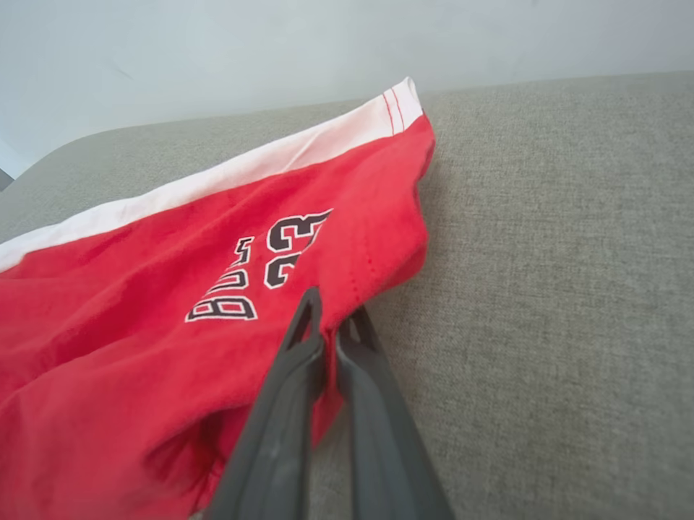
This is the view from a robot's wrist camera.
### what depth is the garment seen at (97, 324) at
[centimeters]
14.6 cm.

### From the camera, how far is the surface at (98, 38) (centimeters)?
42.1 cm.

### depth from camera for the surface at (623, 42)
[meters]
0.265 m.

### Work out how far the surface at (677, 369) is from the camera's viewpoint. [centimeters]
8.6 cm.

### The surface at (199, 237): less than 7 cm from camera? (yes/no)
No.

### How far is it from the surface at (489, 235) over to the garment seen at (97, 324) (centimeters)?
16.0 cm.

